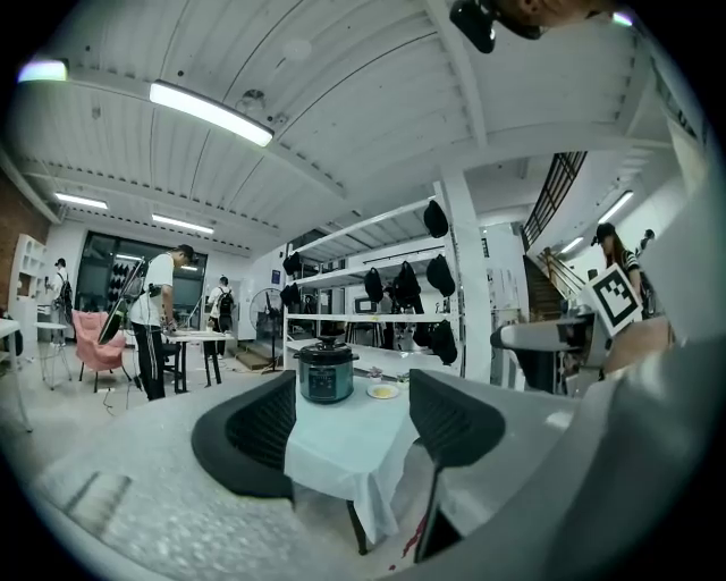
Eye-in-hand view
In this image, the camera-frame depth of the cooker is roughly 25.2 inches.
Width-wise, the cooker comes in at 9.3 inches.
